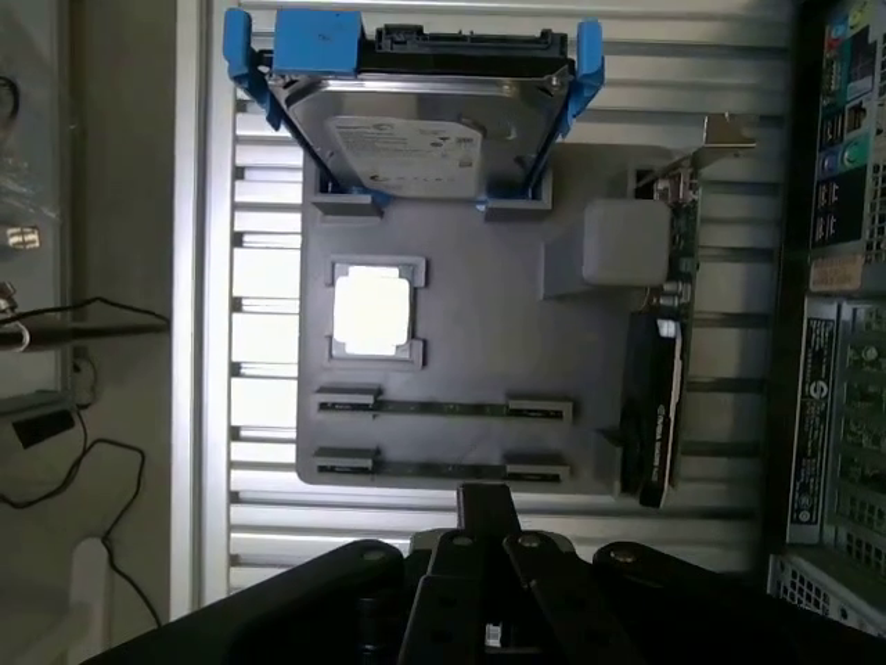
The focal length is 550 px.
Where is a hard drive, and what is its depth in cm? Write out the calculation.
Position in the image: (404, 111)
Opposite edges: (255, 99), (579, 113)
Apparent size = √((579 − 255)² + (113 − 99)²) = 324 px
Actual size ≈ 11.2 cm
Distance from the camera = focal length × actual size ÷ apparent size = 550 × 11.2 ÷ 324 = 19.0 cm
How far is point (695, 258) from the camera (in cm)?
23.7
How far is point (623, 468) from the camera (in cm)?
28.3
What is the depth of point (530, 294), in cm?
31.9
